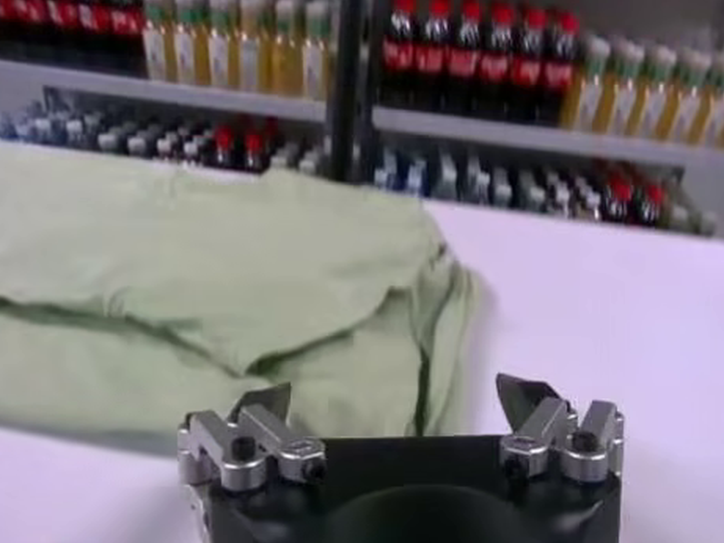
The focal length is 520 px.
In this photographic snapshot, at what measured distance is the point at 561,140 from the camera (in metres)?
1.146

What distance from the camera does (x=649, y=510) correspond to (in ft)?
0.752

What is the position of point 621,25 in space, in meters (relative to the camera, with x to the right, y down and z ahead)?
(0.688, -0.652, 1.354)

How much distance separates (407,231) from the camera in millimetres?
448

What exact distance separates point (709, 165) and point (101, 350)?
129.7 cm

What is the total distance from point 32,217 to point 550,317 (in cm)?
40.5

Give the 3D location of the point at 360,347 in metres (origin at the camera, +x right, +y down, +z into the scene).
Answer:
(-0.001, 0.046, 0.314)

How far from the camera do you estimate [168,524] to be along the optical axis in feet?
0.672

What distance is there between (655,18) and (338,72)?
2.957ft

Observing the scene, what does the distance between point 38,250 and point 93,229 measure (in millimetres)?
44

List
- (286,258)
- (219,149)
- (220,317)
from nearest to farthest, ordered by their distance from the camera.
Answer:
1. (220,317)
2. (286,258)
3. (219,149)

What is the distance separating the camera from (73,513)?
0.206 m

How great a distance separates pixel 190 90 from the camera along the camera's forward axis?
119.7 cm

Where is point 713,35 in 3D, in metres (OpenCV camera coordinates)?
(0.934, -0.627, 1.340)

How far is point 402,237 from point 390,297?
3.44 inches

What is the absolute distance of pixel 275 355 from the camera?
11.74 inches

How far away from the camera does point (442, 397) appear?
0.278 meters

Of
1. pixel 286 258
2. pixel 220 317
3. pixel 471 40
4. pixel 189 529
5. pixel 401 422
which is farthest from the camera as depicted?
pixel 471 40

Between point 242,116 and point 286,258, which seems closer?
point 286,258

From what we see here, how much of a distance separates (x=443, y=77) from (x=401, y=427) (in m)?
1.052

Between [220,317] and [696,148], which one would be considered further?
[696,148]

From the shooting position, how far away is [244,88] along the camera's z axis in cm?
121.1

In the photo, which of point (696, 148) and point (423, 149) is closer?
point (696, 148)
